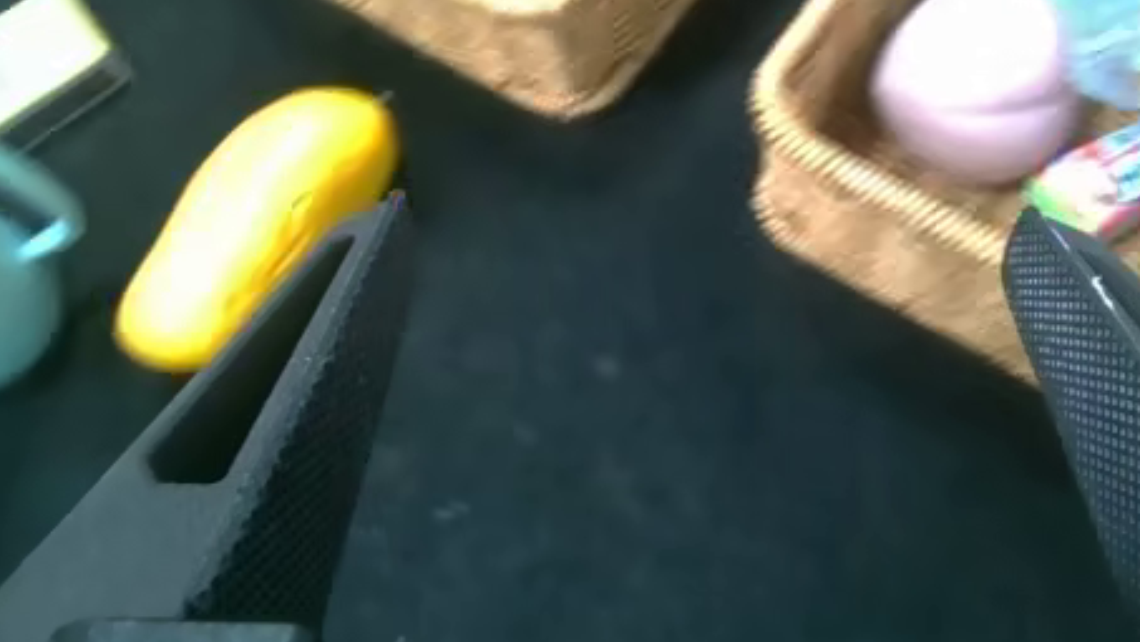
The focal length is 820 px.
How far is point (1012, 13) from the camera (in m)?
0.259
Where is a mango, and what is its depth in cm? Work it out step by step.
Pixel: (250, 222)
Edge pixels: (117, 344), (379, 97)
Span in the image = √((379 - 117)² + (344 - 97)²) = 360 px
Real span ≈ 12.7 cm
Distance = focal length × real span / span in the image = 820 × 12.7 / 360 = 28.9 cm
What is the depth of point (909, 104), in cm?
27.0
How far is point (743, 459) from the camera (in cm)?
26.8
